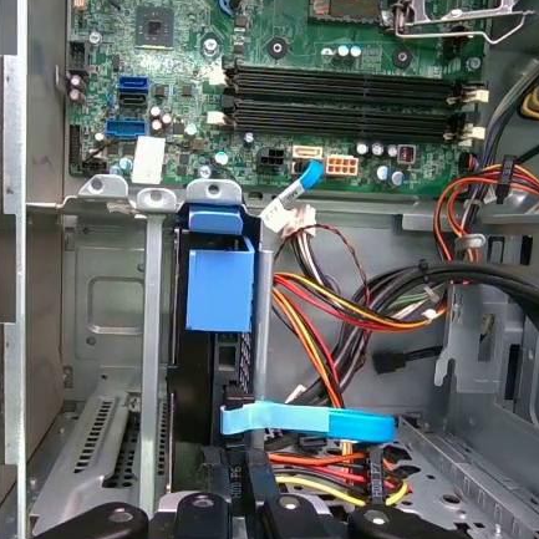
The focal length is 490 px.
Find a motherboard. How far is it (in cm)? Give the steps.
Position in the image: (249, 77)
Edge pixels: (66, 75), (481, 88)
Span in the image = √((481 − 66)² + (88 − 75)²) = 415 px
True span ≈ 23.6 cm
Depth = focal length × true span ÷ span in the image = 490 × 23.6 ÷ 415 = 27.9 cm
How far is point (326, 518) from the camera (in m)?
0.11
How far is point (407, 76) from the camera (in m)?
0.29
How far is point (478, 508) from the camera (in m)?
0.23
